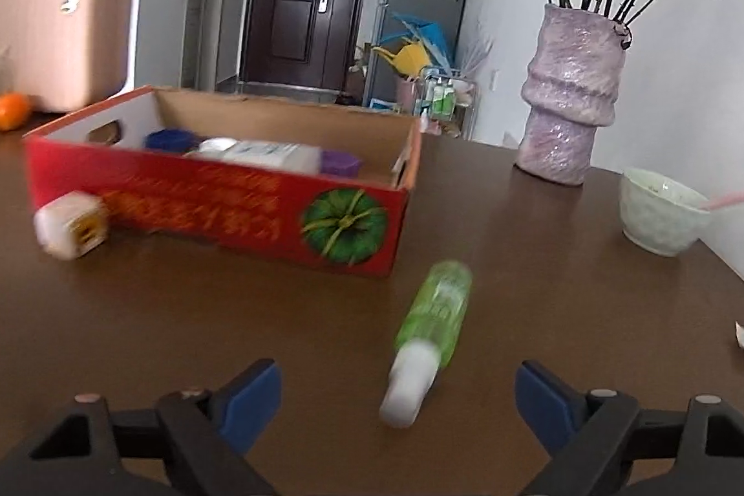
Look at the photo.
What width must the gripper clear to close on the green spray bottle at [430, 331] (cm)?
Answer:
3.1 cm
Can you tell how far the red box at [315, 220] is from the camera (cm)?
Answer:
32.4 cm
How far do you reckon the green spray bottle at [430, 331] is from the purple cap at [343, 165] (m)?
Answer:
0.269 m
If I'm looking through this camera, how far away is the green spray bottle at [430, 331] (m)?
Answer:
0.255 m
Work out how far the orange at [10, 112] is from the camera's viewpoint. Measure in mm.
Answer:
493 mm
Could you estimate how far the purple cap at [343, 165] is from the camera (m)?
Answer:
0.478 m
